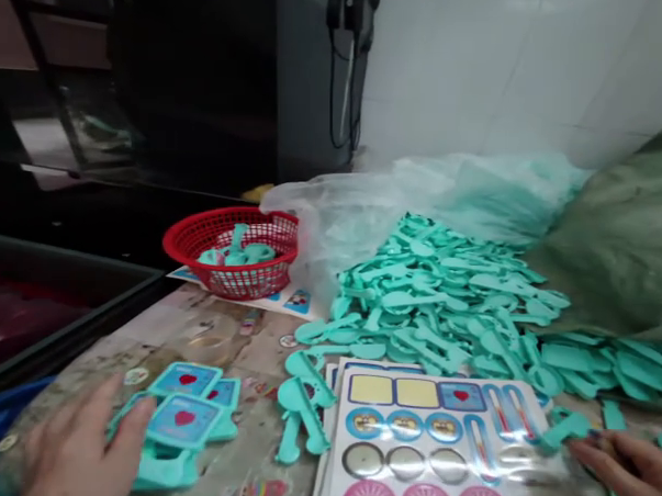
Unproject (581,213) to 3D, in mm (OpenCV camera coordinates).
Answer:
(479, -88, 605)

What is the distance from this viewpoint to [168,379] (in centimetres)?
37.5

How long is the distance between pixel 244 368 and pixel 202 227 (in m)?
0.272

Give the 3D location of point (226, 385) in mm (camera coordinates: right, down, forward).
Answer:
(-109, 196, 380)

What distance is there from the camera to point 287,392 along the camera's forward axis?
0.371 meters

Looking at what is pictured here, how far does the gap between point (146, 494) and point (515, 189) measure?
2.324 ft

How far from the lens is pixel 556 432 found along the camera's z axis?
0.320 metres

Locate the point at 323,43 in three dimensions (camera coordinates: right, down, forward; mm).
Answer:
(-11, -578, 751)

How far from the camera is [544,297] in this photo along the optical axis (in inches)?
19.24

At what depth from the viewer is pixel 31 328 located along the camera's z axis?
782 mm

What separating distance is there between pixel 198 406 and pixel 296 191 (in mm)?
347

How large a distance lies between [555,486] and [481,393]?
112 millimetres

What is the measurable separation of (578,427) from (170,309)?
53.5 centimetres

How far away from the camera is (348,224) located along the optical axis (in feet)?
1.498

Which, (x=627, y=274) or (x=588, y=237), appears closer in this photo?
(x=627, y=274)

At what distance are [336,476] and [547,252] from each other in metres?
0.538

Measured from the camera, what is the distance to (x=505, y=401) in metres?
0.354

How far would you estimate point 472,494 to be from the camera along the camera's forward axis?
0.890 feet

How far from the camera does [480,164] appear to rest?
57.1cm
